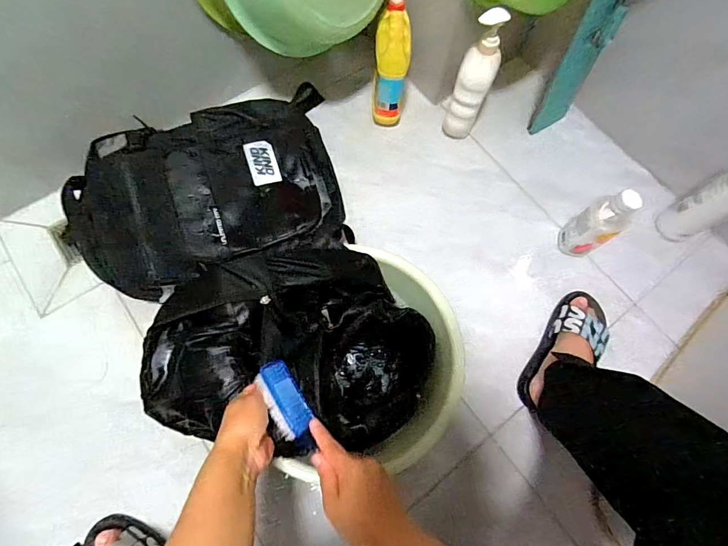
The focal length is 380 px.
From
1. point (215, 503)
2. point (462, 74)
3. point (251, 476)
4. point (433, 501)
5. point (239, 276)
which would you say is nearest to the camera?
point (215, 503)

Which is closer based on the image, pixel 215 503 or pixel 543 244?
pixel 215 503

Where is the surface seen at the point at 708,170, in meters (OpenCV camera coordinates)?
(0.753, -0.223, 0.811)

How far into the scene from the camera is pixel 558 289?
792 millimetres

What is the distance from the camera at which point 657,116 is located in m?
0.85

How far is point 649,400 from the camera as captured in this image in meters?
0.42

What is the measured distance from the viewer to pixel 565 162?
3.026ft

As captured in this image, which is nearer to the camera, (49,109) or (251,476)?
(251,476)

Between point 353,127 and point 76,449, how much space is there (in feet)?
2.79

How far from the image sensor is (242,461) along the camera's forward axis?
1.322 ft

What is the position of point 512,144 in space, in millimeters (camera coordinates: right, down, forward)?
(375, -322, 947)

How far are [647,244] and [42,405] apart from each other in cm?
127.5

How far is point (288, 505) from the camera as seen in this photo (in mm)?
648

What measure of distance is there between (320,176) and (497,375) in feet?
1.74

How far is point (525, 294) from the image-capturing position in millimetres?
784

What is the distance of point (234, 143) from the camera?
77.4cm

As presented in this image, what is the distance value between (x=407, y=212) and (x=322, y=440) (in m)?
0.53

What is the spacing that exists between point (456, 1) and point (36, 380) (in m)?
1.08

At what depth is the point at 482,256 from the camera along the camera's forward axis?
804mm

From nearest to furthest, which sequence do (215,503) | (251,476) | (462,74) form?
(215,503) → (251,476) → (462,74)

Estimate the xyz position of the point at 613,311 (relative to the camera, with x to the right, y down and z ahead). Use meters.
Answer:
(0.512, 0.080, 0.764)

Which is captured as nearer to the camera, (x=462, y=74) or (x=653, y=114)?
(x=462, y=74)

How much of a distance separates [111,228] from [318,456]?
58.0 cm
